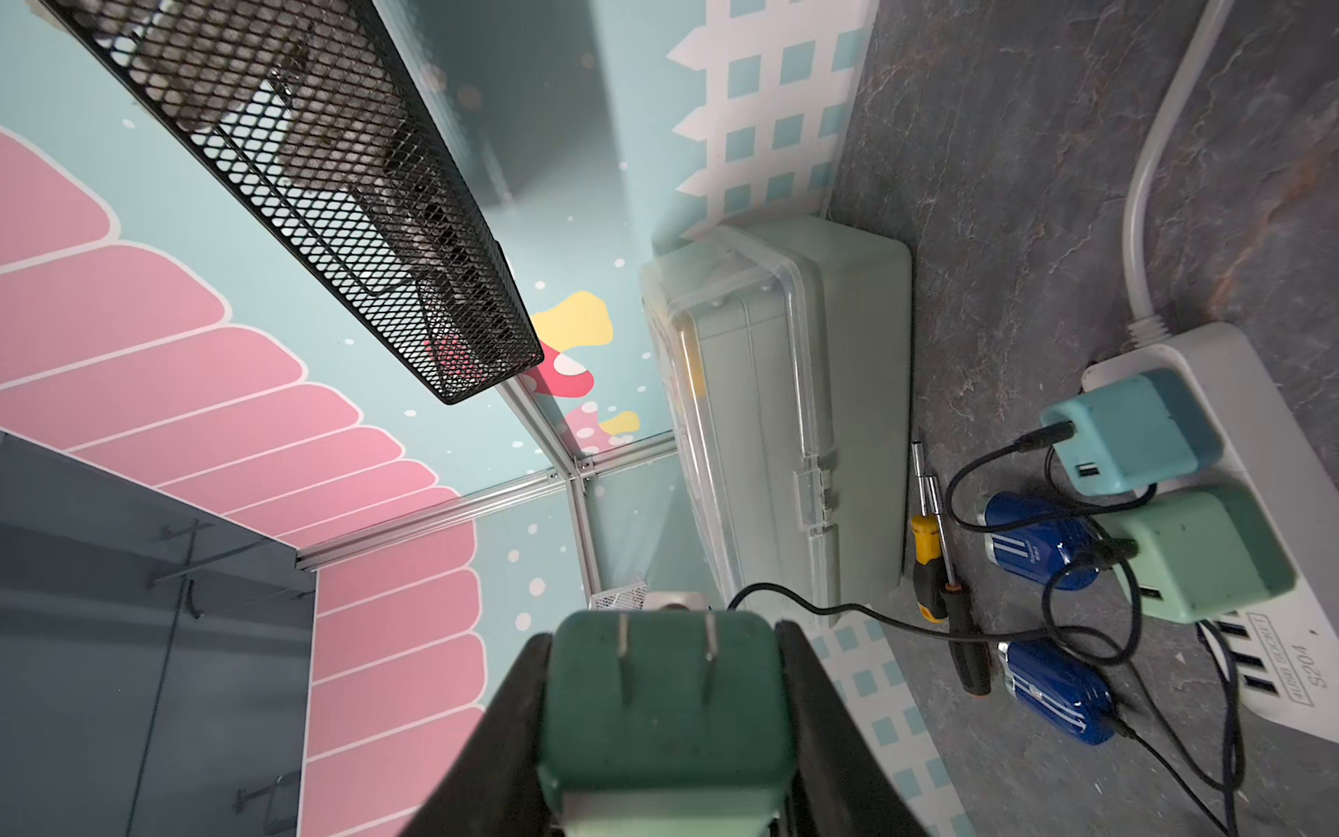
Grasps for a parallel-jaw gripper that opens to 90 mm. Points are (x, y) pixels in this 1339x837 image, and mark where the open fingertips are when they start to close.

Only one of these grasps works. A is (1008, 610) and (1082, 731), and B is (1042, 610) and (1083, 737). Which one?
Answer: A

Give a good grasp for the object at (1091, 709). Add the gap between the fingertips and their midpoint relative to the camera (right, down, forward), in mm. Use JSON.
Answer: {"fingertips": [[1013, 614], [1123, 746]], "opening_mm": 90, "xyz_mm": [301, 186, 348]}

